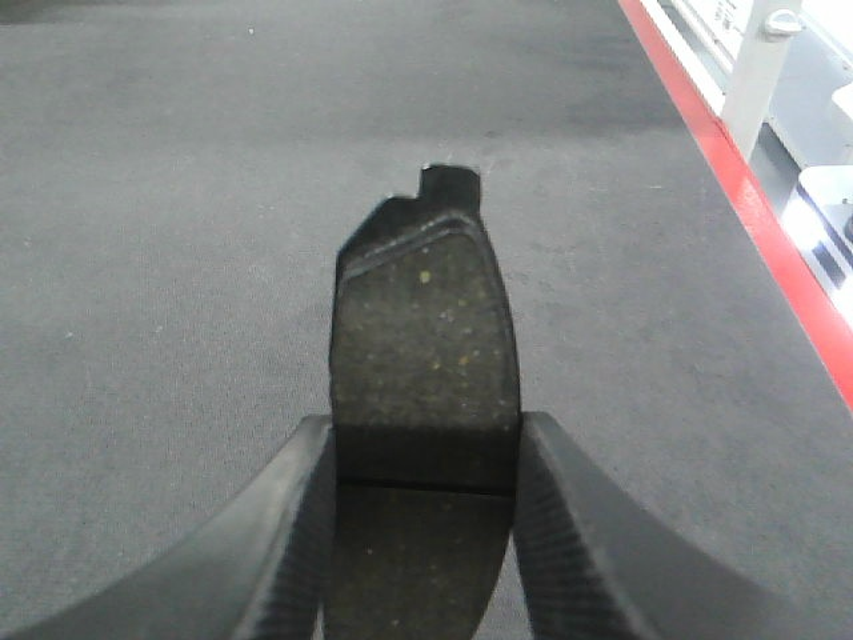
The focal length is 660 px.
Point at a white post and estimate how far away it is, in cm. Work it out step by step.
Pixel: (760, 39)
Endpoints: (734, 66), (777, 80)
Apparent span = sqrt((777 - 734)^2 + (80 - 66)^2) = 45 px
Physical span ≈ 4.0 cm
Distance = focal length * physical span / apparent span = 660 * 4.0 / 45 = 58.7 cm
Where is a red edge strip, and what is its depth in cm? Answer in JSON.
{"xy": [831, 334], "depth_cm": 42.7}
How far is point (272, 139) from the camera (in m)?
0.620
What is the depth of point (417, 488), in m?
0.121
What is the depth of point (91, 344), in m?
0.427
